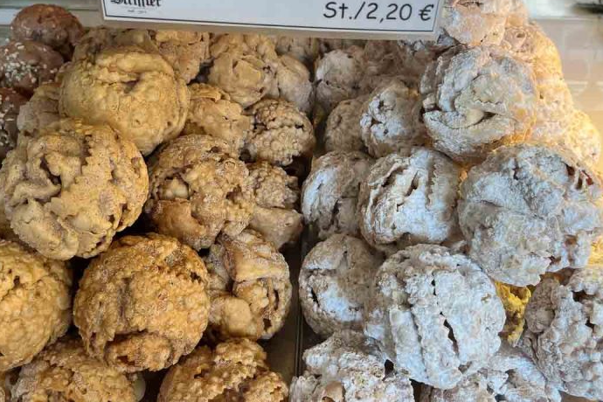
Checking: how far is the plain golden pastry ball at (70, 190) from my camera right now?
=> Depth: 52.7 centimetres.
Where along the depth axis is the schneeball pastry at (434, 314), counting from the camera?
=> About 52.6 centimetres from the camera.
Give me the depth of the powdered sugar schneeball at (531, 213).
=> About 52.4 centimetres.
From the camera's point of view, is the surface at (457, 121) more than 90 centimetres away? Yes or no?
=> No.
For this image, determine the depth of the surface at (452, 27).
=> It's 59.6 centimetres away.
Along the viewing direction, how far away is the surface at (461, 91)?
=> 56.3 centimetres, roughly.
Estimate how far the schneeball pastry at (434, 314) lies from the plain golden pastry ball at (70, 190) in the physical scene.
=> Looks like 21.2 centimetres.
